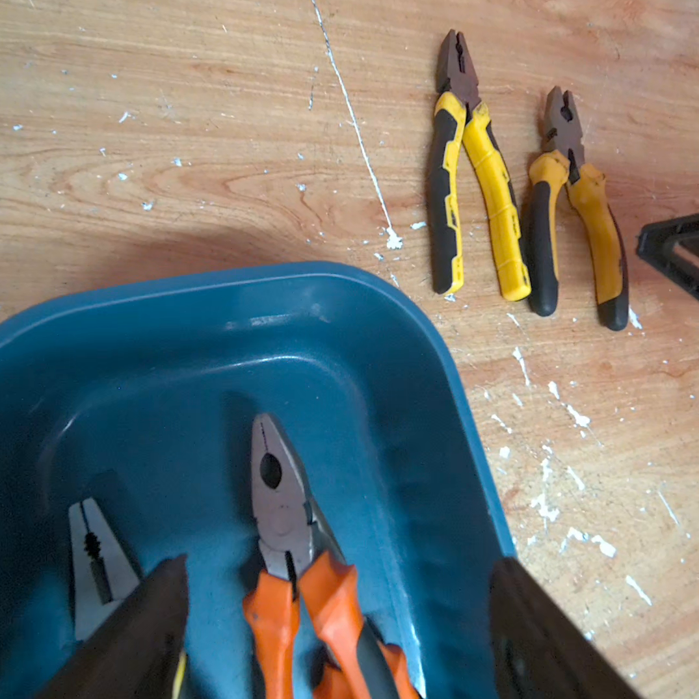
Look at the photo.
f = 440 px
If I'm looking through this camera, how far away is the orange-handled pliers at (x=367, y=698)? Use a full sentence.
=> The orange-handled pliers at (x=367, y=698) has a depth from the camera of 15.0 centimetres.
Compute the lateral displacement of the orange-handled pliers at (x=367, y=698) from the center of the fingertips. Use a full sentence.
=> The left-right offset of the orange-handled pliers at (x=367, y=698) with respect to the end effector is 1.2 centimetres to the right.
In this wrist-cam shot, should you move up or down to point straight at the orange-handled pliers at (x=367, y=698)? Use a full sentence.
=> To face the orange-handled pliers at (x=367, y=698) head-on, the arm should shift in its camera frame down.
